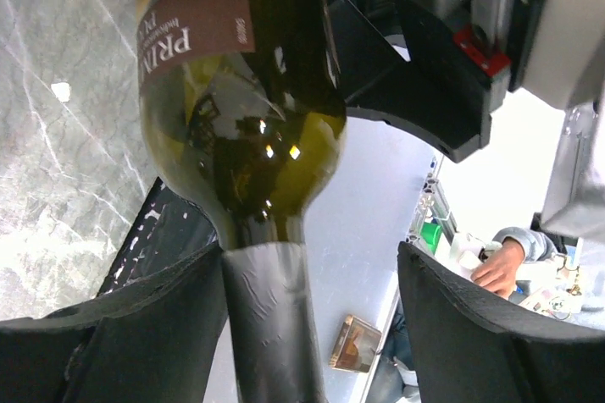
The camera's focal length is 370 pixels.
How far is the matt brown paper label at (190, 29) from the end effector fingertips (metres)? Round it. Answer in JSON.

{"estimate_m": 0.09}

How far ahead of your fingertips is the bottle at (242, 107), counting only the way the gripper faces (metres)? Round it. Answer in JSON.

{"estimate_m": 0.01}

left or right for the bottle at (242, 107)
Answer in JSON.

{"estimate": "left"}

